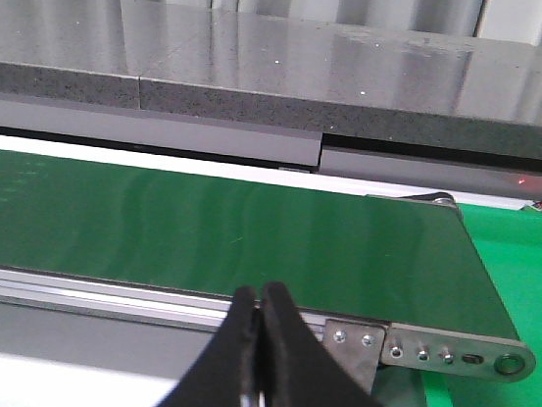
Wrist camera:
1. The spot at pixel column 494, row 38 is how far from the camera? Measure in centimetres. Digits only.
108.2
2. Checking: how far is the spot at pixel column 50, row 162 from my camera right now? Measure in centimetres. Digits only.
40.2
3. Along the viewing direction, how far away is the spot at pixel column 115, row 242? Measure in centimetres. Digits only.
31.4
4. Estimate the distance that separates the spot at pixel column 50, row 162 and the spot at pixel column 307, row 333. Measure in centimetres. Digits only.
37.1
